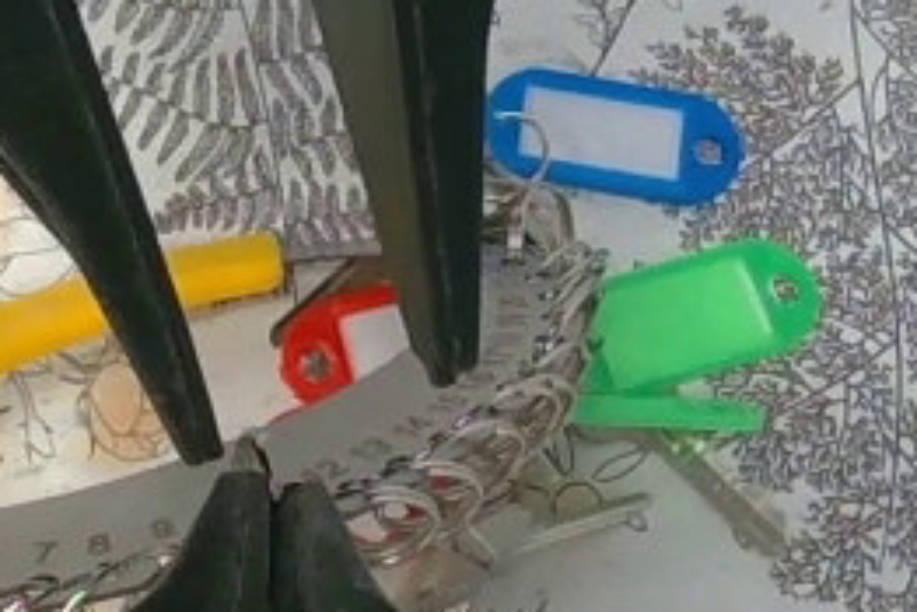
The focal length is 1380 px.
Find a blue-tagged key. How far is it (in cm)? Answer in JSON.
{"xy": [614, 138], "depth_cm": 25.5}
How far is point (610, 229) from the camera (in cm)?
25.4
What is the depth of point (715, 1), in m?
0.266
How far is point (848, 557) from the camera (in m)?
0.237
